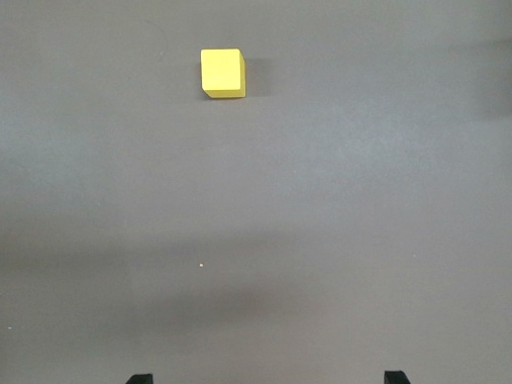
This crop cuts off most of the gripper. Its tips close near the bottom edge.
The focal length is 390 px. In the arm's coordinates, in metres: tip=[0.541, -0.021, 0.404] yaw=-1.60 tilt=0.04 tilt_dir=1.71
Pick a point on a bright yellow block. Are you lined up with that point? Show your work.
Bright yellow block: pixel (222, 64)
Going straight down, the gripper lands at: (296, 244)
Error right in the image ≈ -0.087 m
Error up in the image ≈ 0.232 m
Image right, in the arm's axes = (cos(yaw), sin(yaw)) = (cos(-1.60), sin(-1.60)) = (-0.029, -1.000)
Image up, in the arm's axes = (-sin(yaw), cos(yaw)) = (1.000, -0.029)
Move = error right × image right + error up × image up = -0.087 × (-0.029, -1.000) + 0.232 × (1.000, -0.029) = (0.235, 0.080) m
New position = tip + move = (0.541, -0.021) + (0.235, 0.080) = (0.776, 0.059) m
Length of the move = √(0.235² + 0.080²) = 0.248 m
Lined up (within 0.02 m)? 0.248 ≥ 0.02, so no
